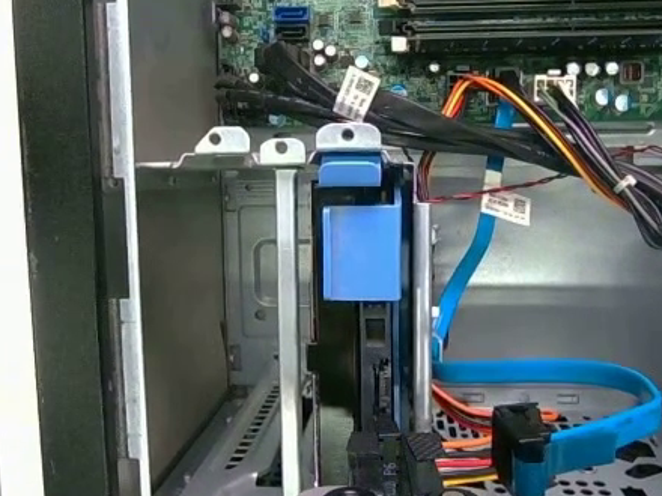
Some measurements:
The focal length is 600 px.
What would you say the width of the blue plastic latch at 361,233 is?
2.1 cm.

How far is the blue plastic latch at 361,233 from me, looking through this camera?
16.2 cm.

